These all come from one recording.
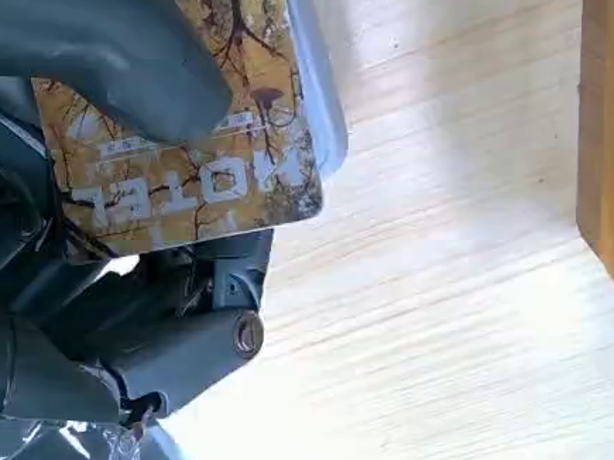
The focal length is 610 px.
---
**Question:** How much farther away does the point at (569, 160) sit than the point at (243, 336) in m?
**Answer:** 0.127 metres

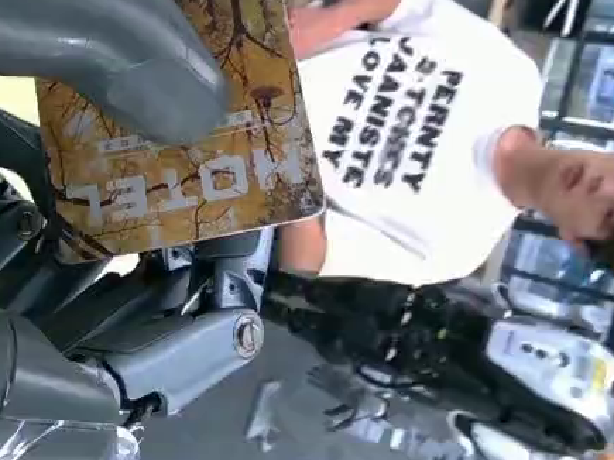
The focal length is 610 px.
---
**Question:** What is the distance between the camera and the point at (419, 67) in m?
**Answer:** 1.019 metres

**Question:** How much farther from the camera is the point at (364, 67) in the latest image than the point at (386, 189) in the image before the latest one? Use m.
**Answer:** 0.766 metres

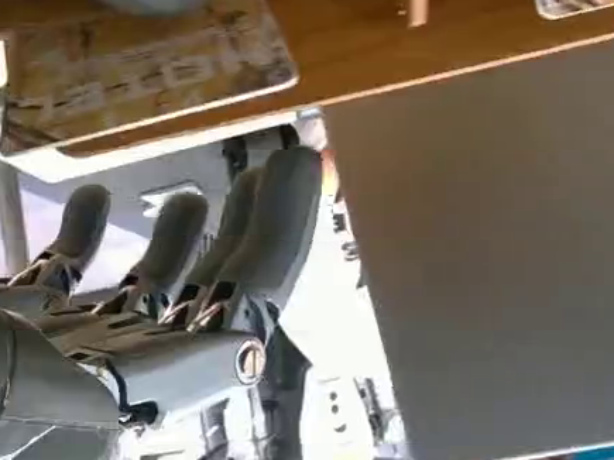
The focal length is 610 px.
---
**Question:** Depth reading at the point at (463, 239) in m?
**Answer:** 0.268 metres

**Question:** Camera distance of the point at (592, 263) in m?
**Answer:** 0.262 metres

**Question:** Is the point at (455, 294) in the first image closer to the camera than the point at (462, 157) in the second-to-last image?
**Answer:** yes

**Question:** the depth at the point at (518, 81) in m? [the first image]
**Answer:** 0.235 metres

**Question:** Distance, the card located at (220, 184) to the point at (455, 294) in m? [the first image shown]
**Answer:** 0.200 metres

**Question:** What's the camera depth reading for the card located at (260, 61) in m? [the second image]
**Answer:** 0.122 metres

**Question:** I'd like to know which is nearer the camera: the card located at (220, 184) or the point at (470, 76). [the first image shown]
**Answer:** the card located at (220, 184)

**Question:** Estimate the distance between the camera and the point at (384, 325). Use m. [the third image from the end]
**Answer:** 0.308 metres

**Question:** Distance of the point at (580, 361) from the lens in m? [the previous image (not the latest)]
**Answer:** 1.999 metres

